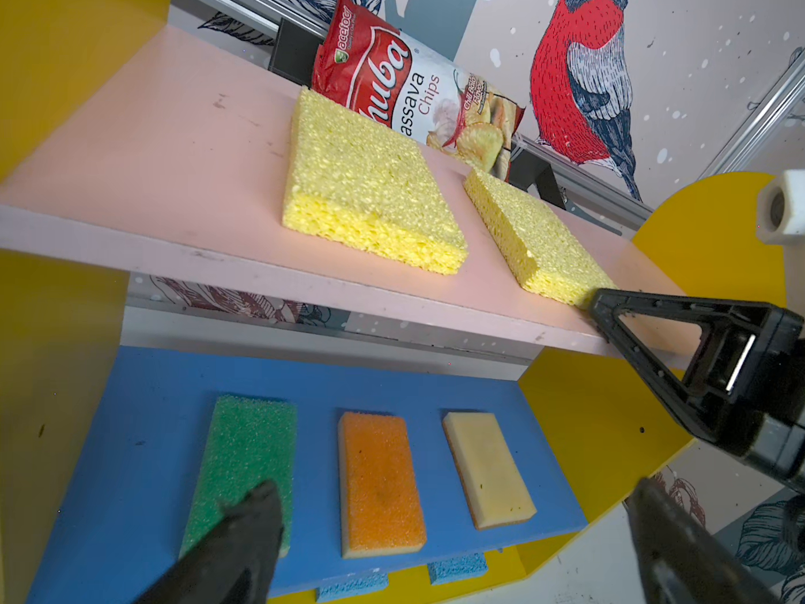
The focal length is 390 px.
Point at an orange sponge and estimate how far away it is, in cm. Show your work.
Location: (381, 505)
Edge pixels: (340, 486), (415, 483)
Apparent span = sqrt((415 - 340)^2 + (486 - 483)^2) = 75 px
Real span: about 6.9 cm
Depth = focal length * real span / apparent span = 390 * 6.9 / 75 = 35.9 cm
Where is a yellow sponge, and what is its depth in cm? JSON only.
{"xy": [554, 267], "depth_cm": 21.3}
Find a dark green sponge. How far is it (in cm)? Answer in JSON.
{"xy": [254, 426], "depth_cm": 33.6}
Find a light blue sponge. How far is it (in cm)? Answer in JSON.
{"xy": [457, 572], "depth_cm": 47.0}
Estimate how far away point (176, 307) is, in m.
0.61
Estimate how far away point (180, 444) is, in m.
0.32
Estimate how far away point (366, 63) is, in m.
0.41
